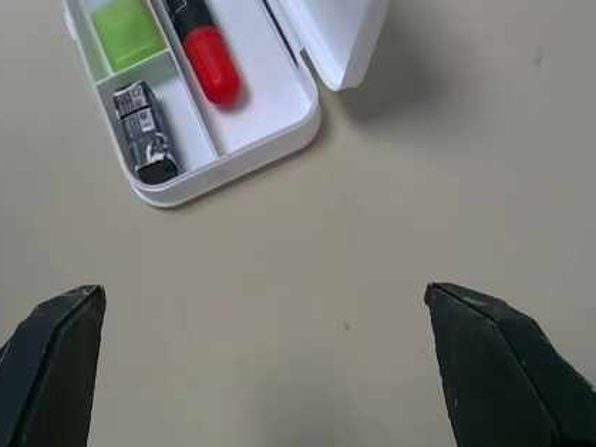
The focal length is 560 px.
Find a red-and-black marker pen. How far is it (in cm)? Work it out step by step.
Pixel: (189, 13)
Endpoints: (173, 22), (207, 7)
Size in the image = sqrt((207 - 173)^2 + (22 - 7)^2) = 37 px
True size ≈ 1.6 cm
Depth = focal length * true size / size in the image = 560 * 1.6 / 37 = 24.2 cm
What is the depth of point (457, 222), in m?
0.207
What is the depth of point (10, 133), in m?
0.265
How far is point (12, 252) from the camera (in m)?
0.246
